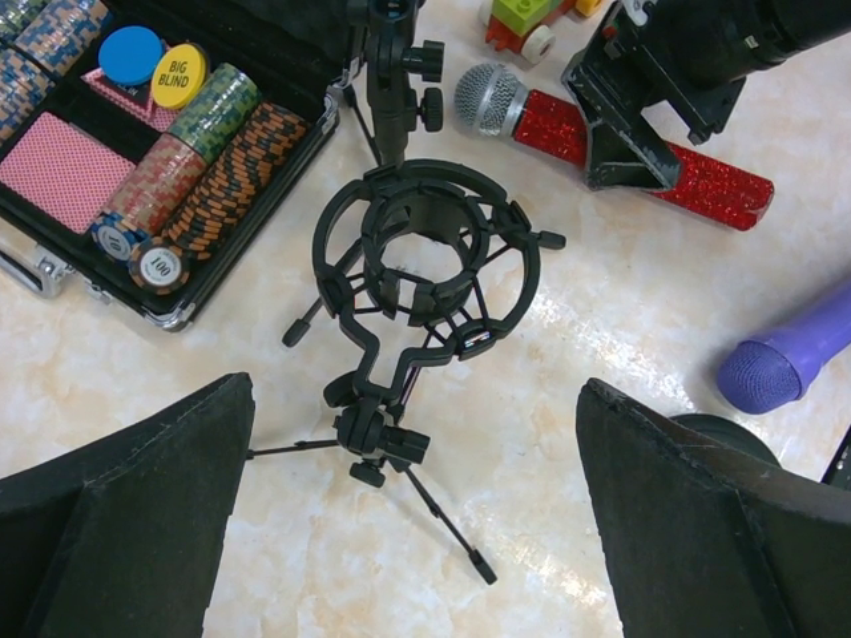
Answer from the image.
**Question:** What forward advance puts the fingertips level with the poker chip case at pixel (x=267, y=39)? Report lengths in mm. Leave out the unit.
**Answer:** 350

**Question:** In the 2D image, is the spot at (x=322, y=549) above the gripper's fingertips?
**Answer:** no

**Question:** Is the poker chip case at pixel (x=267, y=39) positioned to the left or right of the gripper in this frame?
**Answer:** left

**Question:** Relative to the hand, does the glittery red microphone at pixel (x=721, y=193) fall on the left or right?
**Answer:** right

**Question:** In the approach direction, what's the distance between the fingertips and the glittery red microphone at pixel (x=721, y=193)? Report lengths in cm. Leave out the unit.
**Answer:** 24.4

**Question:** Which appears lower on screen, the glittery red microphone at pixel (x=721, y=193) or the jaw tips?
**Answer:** the jaw tips

